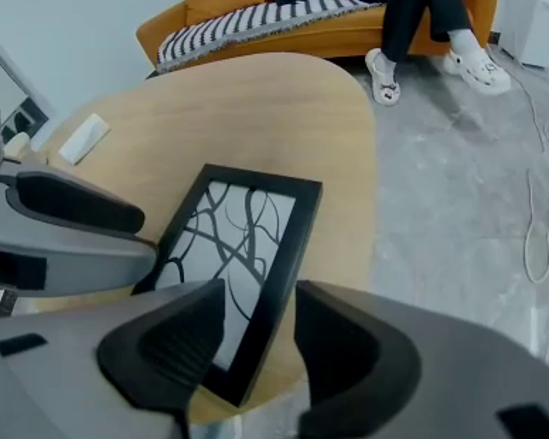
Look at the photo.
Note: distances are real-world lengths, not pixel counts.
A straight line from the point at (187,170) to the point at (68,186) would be 0.120 m long.
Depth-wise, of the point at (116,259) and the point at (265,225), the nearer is the point at (116,259).
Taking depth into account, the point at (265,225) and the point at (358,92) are 0.182 m apart.
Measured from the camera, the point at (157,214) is 0.196 m away.
